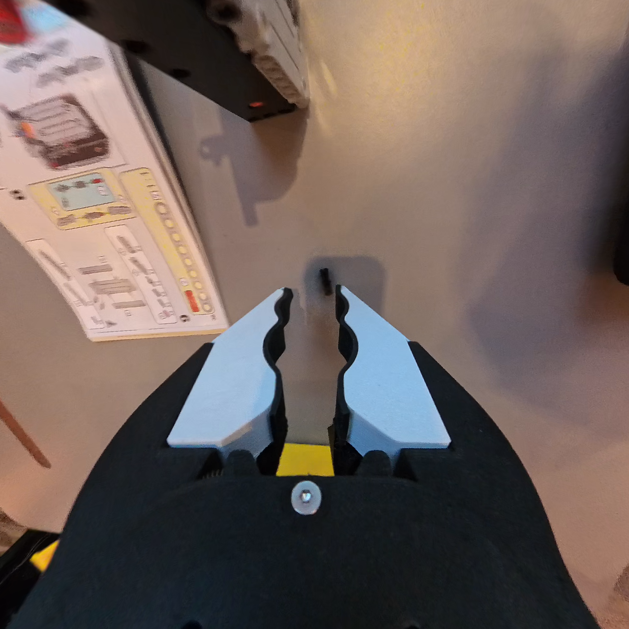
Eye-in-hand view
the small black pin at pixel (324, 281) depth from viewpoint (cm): 15.9
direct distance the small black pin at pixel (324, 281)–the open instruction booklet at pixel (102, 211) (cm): 13.7
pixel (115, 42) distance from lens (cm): 6.1
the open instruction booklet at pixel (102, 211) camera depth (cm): 15.5
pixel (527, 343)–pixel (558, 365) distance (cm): 2.4
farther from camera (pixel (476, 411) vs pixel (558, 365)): pixel (558, 365)
